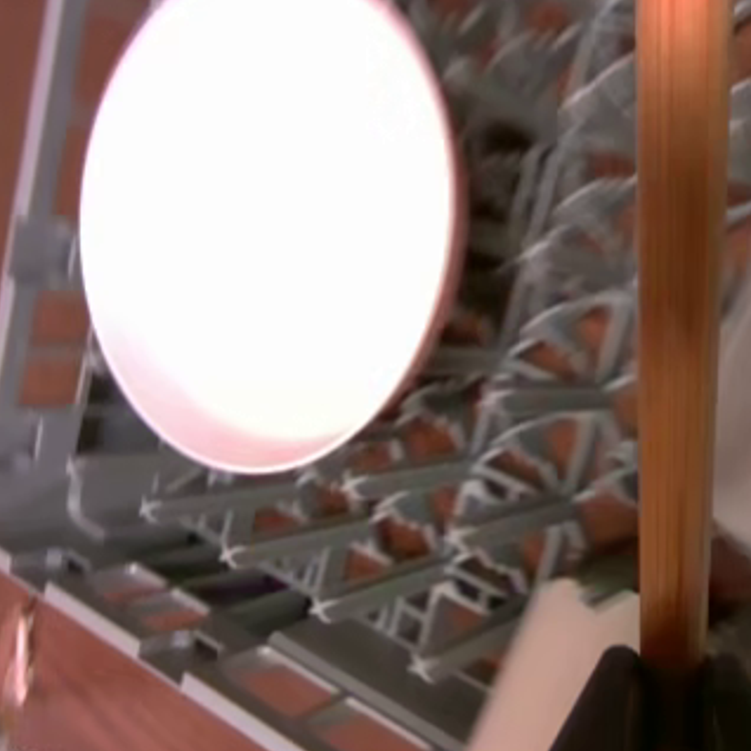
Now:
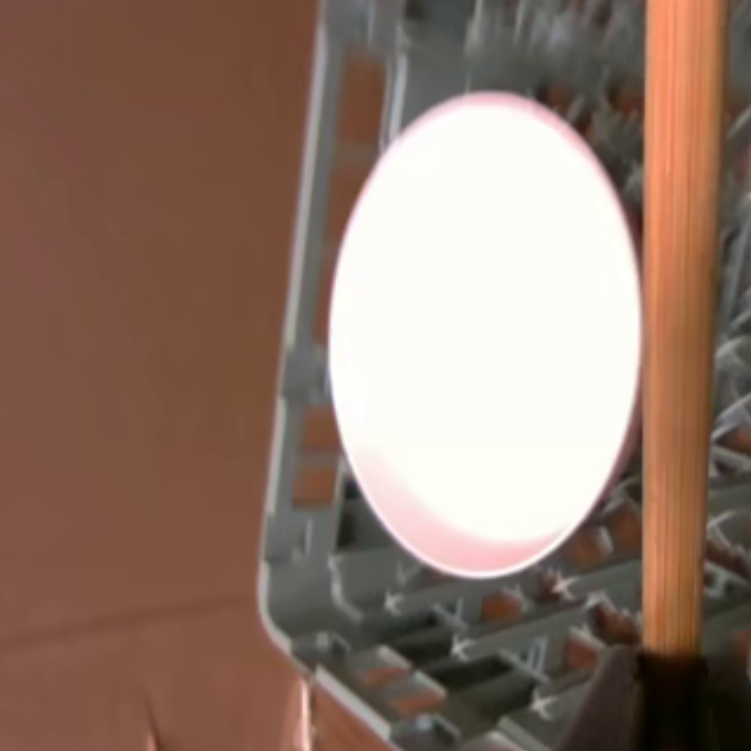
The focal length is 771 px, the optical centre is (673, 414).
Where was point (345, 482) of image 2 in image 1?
[92, 378]
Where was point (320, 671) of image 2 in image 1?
[50, 589]
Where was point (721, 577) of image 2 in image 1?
[514, 488]
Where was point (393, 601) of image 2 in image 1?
[149, 508]
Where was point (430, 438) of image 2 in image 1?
[205, 328]
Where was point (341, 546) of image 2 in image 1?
[82, 450]
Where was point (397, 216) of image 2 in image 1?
[176, 76]
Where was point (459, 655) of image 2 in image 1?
[227, 562]
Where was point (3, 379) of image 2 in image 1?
out of view
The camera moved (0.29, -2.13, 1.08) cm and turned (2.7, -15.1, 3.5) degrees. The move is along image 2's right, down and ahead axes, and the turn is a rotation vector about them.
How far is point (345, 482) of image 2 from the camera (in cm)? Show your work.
In image 1: (92, 378)
Lens distortion: too large to triangulate
Estimated depth ~ 45.0 cm
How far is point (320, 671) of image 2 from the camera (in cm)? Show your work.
In image 1: (50, 589)
Lens distortion: too large to triangulate
Estimated depth ~ 39.6 cm
